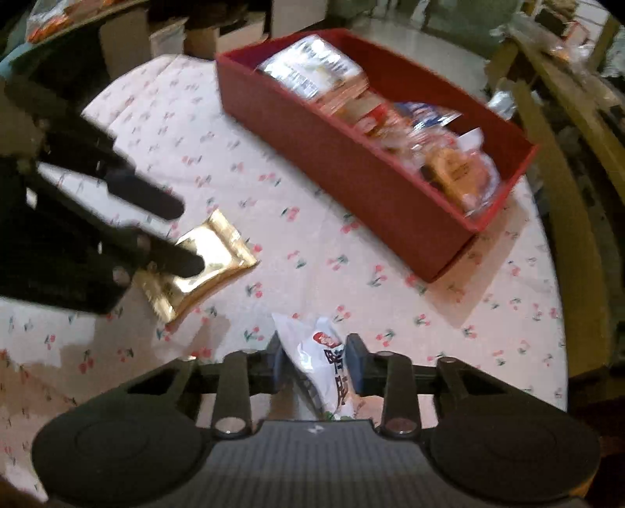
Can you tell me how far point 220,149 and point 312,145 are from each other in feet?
0.323

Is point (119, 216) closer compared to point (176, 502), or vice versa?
point (176, 502)

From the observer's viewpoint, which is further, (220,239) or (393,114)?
(393,114)

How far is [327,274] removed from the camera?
0.653ft

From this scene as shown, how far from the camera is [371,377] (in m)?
0.092

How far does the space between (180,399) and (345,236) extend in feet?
0.567

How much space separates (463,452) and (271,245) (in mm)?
181

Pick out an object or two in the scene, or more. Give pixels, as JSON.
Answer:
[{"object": "crinkly white snack packet", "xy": [326, 362]}]

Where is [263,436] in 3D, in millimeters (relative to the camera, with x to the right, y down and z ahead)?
(-10, 32, 49)

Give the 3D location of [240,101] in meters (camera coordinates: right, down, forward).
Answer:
(-0.072, -0.162, 0.238)

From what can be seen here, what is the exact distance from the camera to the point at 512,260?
0.226 m

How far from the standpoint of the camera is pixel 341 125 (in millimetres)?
173

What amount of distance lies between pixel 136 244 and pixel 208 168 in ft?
0.530

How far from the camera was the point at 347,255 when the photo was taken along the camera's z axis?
0.207 metres

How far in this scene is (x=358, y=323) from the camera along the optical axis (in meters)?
0.184

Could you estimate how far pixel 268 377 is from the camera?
3.50 inches

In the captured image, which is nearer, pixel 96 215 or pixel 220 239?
pixel 96 215

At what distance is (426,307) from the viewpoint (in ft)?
0.639
